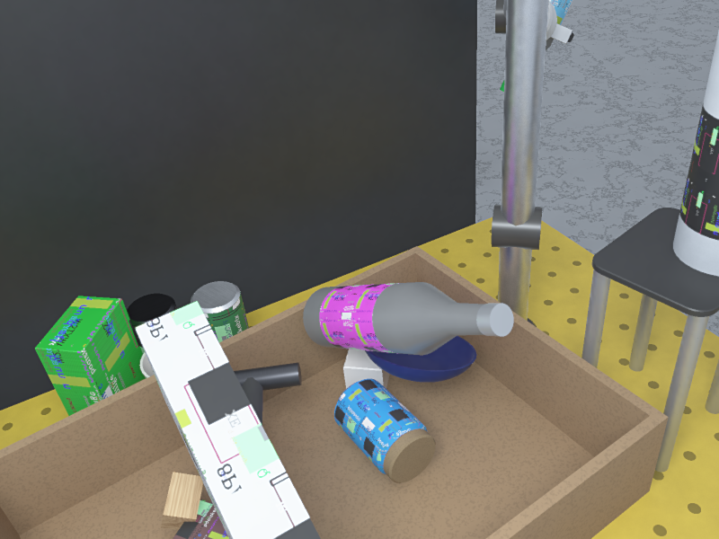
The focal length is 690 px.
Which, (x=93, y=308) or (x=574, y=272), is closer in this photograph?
(x=93, y=308)

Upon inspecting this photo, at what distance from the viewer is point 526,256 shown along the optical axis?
2.775ft

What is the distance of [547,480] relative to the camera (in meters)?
0.776

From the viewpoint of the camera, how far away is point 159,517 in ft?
2.572

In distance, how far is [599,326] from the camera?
75.0cm

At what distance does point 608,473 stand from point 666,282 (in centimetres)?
19.2

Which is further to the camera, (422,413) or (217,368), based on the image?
(422,413)

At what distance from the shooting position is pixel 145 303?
912 millimetres

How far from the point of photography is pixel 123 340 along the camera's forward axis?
860 mm

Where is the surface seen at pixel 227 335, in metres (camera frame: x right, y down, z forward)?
(-0.174, 0.087, 0.915)

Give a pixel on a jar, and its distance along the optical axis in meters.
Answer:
(385, 430), 0.767 meters

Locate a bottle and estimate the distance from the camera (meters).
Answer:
(397, 318), 0.696 meters

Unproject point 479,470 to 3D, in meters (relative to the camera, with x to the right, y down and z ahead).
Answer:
(0.138, 0.231, 0.795)

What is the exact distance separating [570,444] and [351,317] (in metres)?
0.302

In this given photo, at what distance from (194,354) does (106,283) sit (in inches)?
22.80

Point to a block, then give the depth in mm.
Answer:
(181, 500), 700 mm

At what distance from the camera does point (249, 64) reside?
103.1 centimetres

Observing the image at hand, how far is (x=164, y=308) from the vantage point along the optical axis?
0.899 meters

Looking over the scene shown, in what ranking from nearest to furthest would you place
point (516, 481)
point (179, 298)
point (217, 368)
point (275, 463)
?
point (275, 463) → point (217, 368) → point (516, 481) → point (179, 298)

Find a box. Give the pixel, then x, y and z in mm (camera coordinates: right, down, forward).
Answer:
(91, 352), at (-308, 96, 795)

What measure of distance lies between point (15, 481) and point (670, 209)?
776 mm
